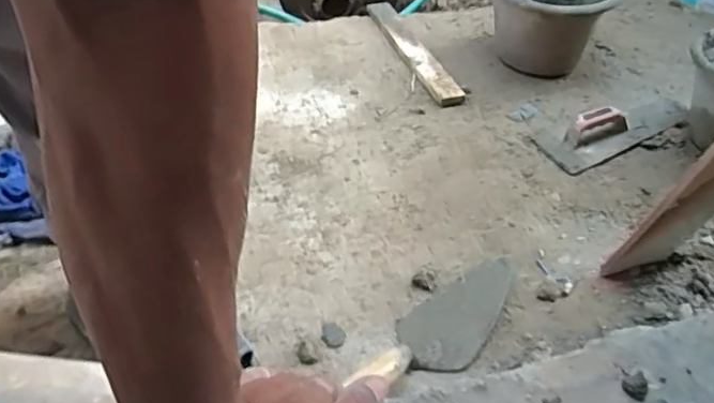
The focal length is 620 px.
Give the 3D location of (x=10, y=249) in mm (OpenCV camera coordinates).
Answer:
(-385, 50, 771)

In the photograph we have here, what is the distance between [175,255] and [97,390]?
7.87 inches

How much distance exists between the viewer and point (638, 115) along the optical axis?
1.001 metres

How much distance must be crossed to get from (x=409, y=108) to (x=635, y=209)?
1.290ft

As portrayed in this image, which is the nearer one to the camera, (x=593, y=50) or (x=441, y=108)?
(x=441, y=108)

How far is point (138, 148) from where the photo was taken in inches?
8.95

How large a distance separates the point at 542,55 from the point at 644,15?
19.21 inches

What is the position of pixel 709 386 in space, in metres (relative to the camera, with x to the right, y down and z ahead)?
(0.227, 0.120, 0.383)

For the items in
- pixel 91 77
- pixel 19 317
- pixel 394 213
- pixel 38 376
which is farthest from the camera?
pixel 394 213

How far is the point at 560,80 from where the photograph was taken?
3.585 feet

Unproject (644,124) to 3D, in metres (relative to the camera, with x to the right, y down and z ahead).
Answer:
(0.487, -0.127, 0.978)

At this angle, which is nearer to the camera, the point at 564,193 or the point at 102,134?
the point at 102,134

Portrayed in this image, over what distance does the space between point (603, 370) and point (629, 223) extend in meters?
0.465

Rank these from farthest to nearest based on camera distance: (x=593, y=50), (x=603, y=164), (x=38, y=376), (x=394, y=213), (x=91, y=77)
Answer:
(x=593, y=50) → (x=603, y=164) → (x=394, y=213) → (x=38, y=376) → (x=91, y=77)

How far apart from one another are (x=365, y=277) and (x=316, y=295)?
0.060m

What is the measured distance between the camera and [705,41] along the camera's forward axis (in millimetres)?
894

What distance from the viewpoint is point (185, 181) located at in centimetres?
23.5

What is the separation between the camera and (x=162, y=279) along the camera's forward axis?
25.8 cm

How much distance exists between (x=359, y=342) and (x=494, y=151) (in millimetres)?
398

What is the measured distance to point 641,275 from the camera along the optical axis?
724 mm

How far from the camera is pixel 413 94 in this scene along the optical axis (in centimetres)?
103.9

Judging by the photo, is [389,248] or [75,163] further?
[389,248]

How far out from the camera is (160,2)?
204 millimetres
